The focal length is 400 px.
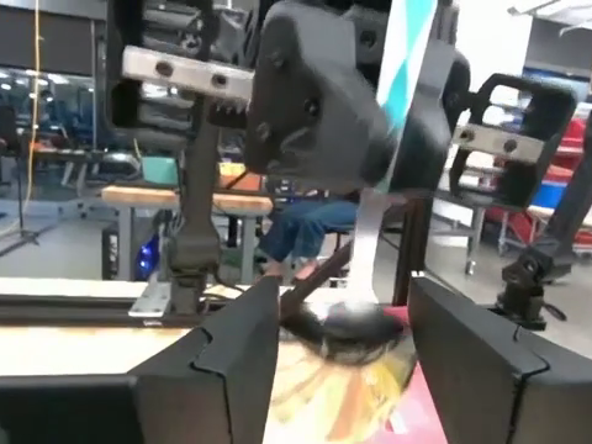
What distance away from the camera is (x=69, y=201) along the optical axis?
4565mm

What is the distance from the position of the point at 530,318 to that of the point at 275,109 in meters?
0.750

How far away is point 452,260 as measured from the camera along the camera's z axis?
4.174 m

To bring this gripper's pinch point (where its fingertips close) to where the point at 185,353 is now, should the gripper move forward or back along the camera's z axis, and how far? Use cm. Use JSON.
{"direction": "back", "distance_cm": 4.4}

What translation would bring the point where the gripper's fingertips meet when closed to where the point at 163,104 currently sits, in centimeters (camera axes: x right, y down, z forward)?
(-6.7, -6.8, 5.4)

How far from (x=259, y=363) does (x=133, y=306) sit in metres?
0.620

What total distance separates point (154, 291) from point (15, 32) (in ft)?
15.561

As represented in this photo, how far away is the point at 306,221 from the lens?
2.357 meters

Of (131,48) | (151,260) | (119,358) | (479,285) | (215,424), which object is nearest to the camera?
(215,424)

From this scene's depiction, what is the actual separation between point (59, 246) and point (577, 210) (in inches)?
150.97

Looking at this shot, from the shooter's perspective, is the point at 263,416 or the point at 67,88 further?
the point at 67,88

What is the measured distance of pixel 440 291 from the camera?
3.67 inches

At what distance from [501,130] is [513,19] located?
5133mm

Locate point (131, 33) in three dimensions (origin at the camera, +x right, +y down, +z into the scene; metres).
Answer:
(-0.060, -0.069, 0.148)

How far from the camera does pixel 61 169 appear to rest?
14.745 feet

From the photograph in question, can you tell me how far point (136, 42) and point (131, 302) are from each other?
1.935 ft

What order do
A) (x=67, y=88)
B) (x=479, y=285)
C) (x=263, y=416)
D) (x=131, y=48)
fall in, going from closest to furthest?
(x=263, y=416), (x=131, y=48), (x=479, y=285), (x=67, y=88)

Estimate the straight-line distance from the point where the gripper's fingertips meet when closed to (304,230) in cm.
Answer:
231.9

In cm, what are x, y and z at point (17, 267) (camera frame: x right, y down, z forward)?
(-205.4, 33.4, 298.9)

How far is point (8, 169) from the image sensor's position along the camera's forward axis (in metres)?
4.301

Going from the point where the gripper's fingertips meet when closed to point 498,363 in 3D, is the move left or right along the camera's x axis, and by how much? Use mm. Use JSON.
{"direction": "right", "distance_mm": 19}

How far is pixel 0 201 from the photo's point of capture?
14.244 feet

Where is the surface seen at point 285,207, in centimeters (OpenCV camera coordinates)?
(-5.9, -8.2, 234.9)

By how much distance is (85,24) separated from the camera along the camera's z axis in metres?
4.280

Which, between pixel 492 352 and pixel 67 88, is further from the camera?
pixel 67 88

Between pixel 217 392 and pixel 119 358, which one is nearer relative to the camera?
pixel 217 392

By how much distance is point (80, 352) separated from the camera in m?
0.539
